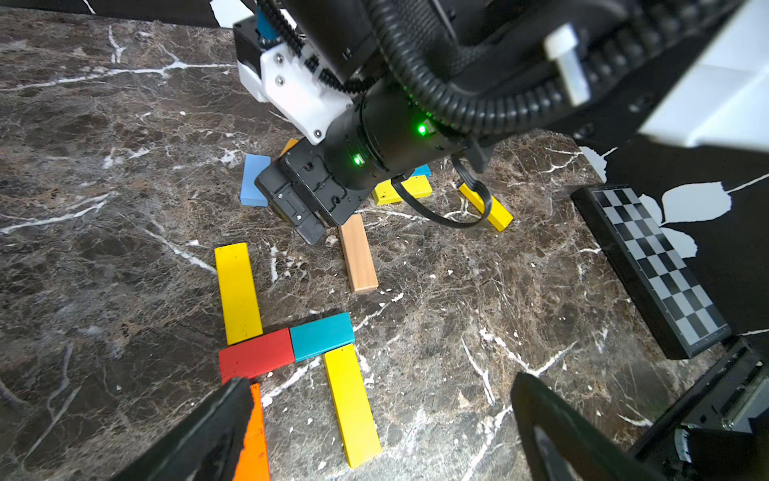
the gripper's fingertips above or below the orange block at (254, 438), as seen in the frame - above
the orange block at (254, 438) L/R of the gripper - left
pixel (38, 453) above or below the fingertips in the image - below
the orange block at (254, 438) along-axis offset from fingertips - 6.2 cm
